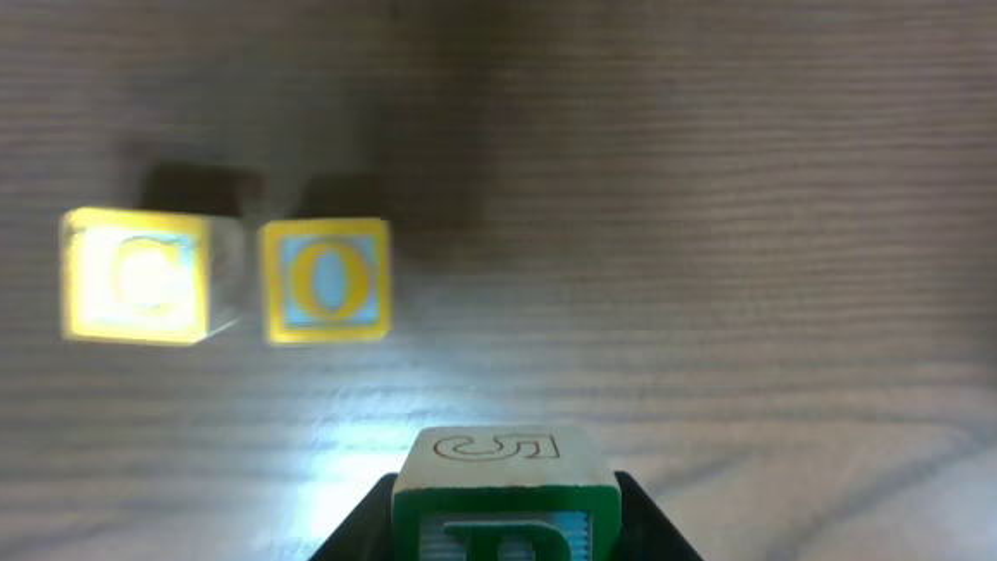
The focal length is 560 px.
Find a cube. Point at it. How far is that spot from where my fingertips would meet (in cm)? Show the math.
Where the fingertips would meet: pixel (489, 508), depth ≈ 9.5 cm
Cube: pixel (508, 491), depth ≈ 7.2 cm
Forward = object depth − fingertip depth = 7.2 − 9.5 = -2.3 cm
Right of the fingertips ≈ 0.3 cm
Down from the fingertips ≈ -1.0 cm
Straight-line distance = √(forward² + right² + down²) = √((-2.3)² + 0.3² + (-1.0)²) = 2.5 cm
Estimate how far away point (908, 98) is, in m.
0.185
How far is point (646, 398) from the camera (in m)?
0.186
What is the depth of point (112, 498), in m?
0.165
